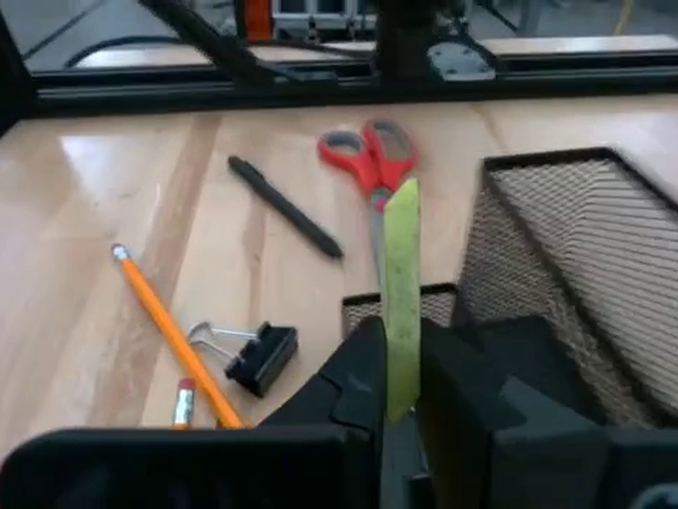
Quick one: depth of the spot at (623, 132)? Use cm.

38.5

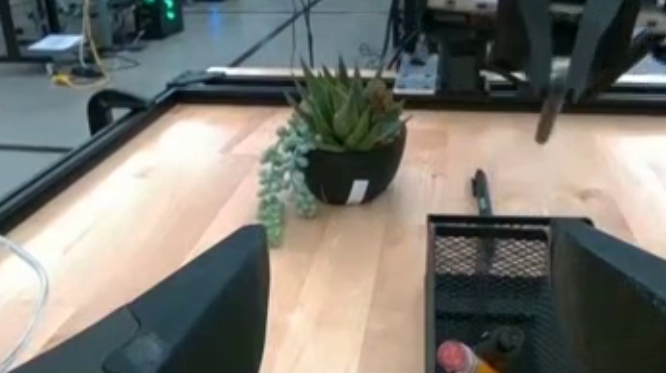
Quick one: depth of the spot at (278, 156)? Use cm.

51.6

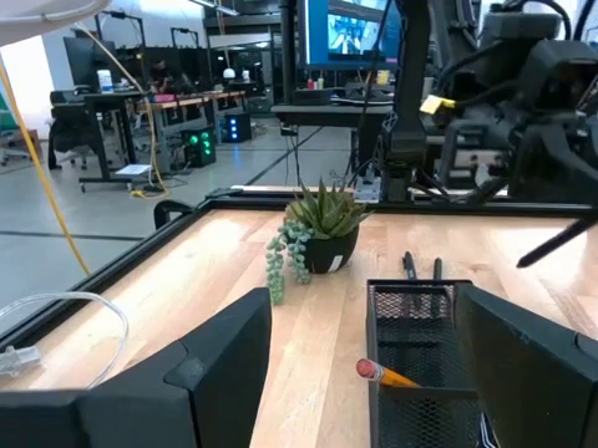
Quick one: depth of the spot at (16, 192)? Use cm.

443.3

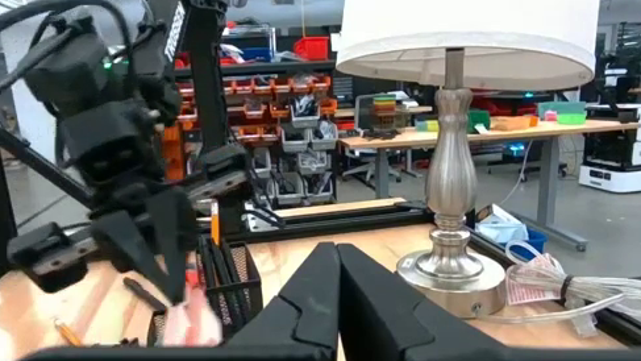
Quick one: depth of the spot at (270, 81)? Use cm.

227.8

